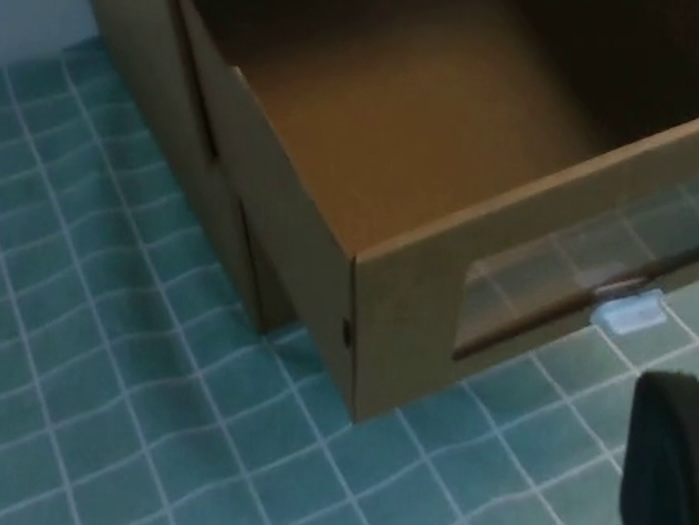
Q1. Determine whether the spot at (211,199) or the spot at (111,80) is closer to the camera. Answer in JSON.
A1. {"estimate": "spot at (211,199)"}

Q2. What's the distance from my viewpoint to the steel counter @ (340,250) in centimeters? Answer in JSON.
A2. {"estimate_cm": null}

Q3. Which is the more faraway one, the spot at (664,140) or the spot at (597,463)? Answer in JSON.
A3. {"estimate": "spot at (597,463)"}

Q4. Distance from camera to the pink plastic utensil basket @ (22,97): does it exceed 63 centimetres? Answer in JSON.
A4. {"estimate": null}

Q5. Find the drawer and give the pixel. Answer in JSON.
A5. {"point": [405, 325]}

